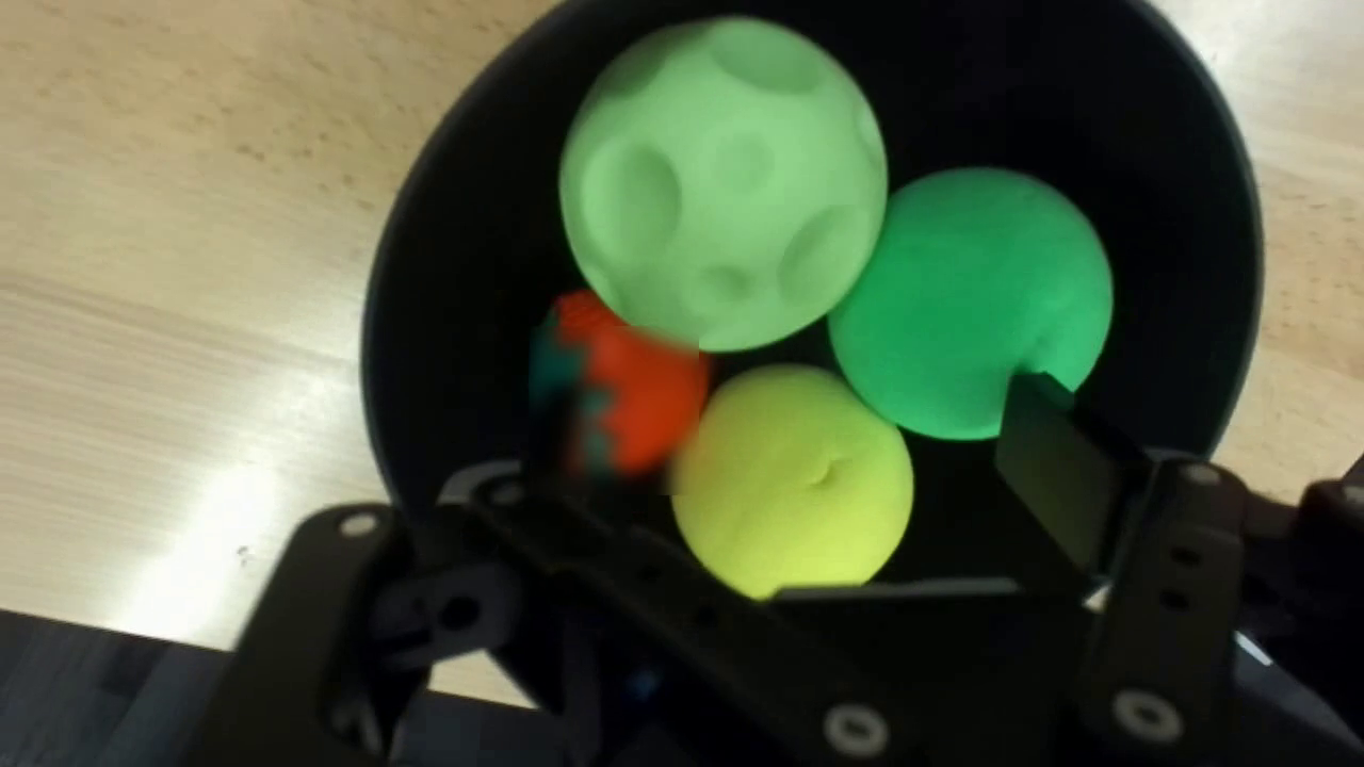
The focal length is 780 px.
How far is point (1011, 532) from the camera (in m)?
0.21
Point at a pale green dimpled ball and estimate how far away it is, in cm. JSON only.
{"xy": [726, 181], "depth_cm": 13.8}
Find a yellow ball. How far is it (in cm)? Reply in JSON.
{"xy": [795, 480], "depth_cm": 17.9}
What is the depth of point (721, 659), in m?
0.08
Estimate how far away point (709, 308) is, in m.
0.15
